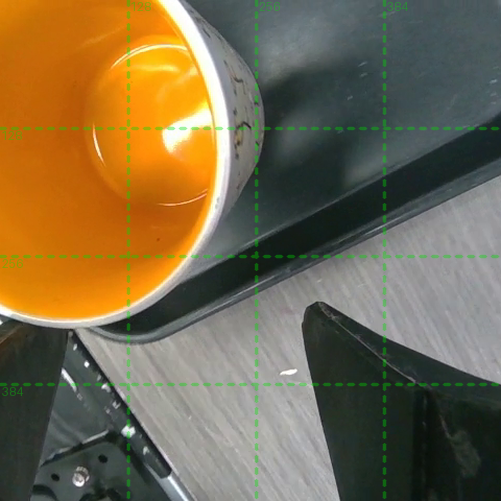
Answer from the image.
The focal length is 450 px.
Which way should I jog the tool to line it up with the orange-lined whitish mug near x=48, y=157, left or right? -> left
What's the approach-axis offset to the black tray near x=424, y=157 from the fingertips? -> approx. 7.1 centimetres
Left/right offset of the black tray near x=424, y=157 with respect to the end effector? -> right: 10.1 centimetres
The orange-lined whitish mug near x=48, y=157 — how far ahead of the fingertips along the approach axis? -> approx. 3.9 centimetres
